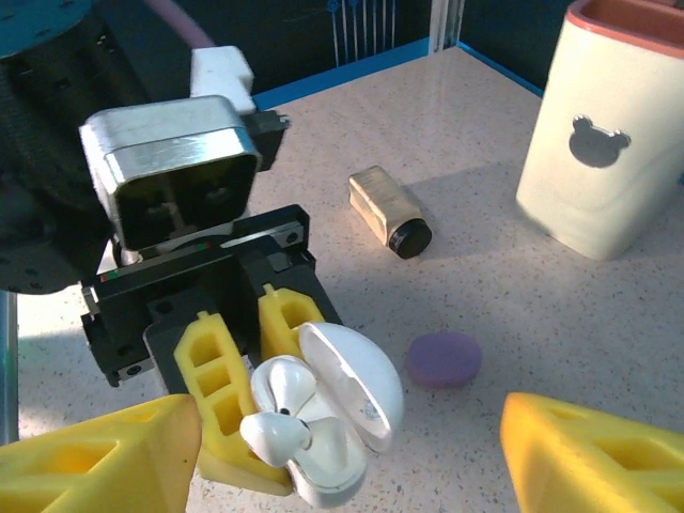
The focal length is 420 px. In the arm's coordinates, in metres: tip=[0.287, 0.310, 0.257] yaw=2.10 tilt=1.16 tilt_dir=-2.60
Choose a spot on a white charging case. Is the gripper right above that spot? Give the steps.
White charging case: pixel (358, 401)
Spot straight below the gripper: (355, 459)
Error right in the picture ≈ 0.002 m
Error up in the picture ≈ 0.014 m
Picture right, in the arm's axes = (cos(yaw), sin(yaw)) = (cos(2.10), sin(2.10)) = (-0.505, 0.863)
Picture up, in the arm's axes = (-sin(yaw), cos(yaw)) = (-0.863, -0.505)
Move = error right · picture right + error up · picture up = 0.002 · (-0.505, 0.863) + 0.014 · (-0.863, -0.505) = (-0.013, -0.005) m
Goal = tip + move = (0.287, 0.310) + (-0.013, -0.005) = (0.274, 0.305) m
Distance to move = √((-0.013)² + (-0.005)²) = 0.014 m
Lined up (within 0.02 m)? 0.014 < 0.02, so yes
